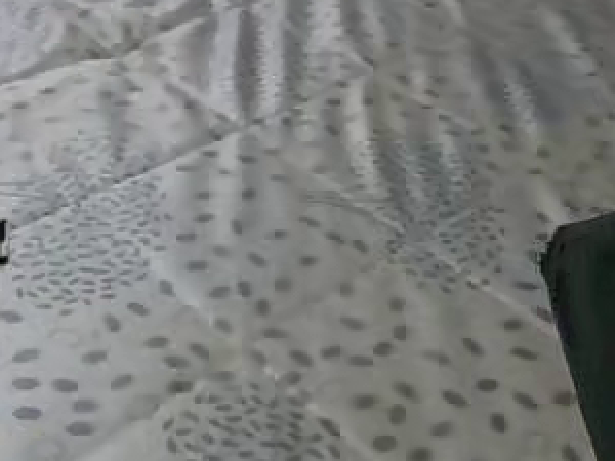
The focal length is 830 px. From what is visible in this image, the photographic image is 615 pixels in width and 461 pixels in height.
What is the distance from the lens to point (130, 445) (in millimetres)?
255

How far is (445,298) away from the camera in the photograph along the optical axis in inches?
13.14

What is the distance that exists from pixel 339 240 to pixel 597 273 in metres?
0.254

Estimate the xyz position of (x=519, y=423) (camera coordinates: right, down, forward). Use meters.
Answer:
(0.071, 0.065, 0.293)

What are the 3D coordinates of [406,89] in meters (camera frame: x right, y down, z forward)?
(0.053, -0.076, 0.454)

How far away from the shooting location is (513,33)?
1.743ft

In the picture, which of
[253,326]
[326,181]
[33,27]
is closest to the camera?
[253,326]

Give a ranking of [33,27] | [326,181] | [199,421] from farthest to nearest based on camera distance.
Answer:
1. [33,27]
2. [326,181]
3. [199,421]

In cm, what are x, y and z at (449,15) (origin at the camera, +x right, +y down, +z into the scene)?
(9.0, -13.7, 53.4)

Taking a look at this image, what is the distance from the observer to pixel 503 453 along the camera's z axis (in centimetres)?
28.2

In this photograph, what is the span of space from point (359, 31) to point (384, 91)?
65mm

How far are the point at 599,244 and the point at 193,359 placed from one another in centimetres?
20.9

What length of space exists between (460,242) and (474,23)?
0.222 meters

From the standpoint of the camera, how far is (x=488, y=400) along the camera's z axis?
298 millimetres

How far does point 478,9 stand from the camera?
0.549 metres

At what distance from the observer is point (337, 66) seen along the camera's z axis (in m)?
0.459

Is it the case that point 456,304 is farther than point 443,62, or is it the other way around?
point 443,62

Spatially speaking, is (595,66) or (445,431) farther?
(595,66)

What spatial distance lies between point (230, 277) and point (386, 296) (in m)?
0.061

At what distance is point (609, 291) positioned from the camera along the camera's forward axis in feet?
0.302

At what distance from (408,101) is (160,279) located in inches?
7.59

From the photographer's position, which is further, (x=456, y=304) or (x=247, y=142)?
(x=247, y=142)

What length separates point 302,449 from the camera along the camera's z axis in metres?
0.268
